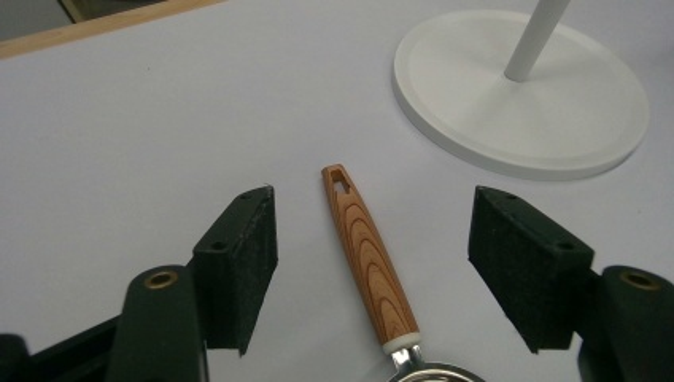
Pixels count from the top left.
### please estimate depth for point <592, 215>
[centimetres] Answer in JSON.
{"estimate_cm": 22.6}

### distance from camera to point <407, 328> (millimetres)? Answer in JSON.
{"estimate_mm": 165}

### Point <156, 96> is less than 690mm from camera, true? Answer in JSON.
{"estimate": true}

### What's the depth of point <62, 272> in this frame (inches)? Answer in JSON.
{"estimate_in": 7.8}

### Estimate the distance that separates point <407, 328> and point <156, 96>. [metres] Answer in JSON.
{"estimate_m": 0.262}

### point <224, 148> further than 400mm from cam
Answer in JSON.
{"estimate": false}

